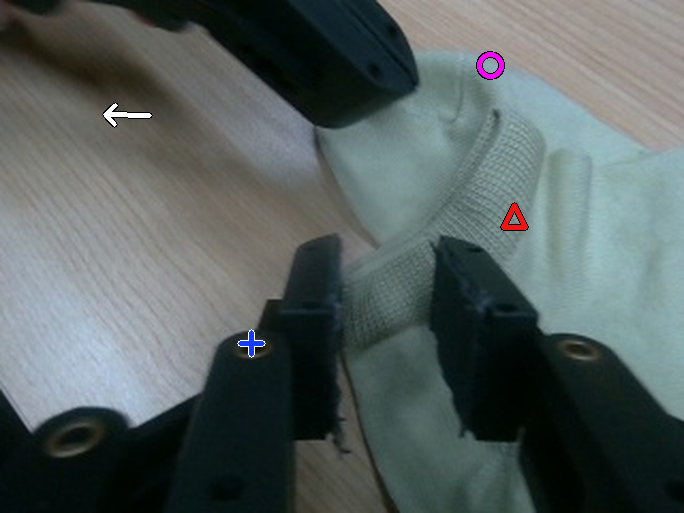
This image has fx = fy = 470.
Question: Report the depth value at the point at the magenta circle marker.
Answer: 113 mm

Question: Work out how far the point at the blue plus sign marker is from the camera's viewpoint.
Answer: 66 mm

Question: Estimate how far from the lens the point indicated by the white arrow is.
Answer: 133 mm

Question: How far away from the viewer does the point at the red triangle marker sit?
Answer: 99 mm

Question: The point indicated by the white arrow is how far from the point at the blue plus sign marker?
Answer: 101 mm

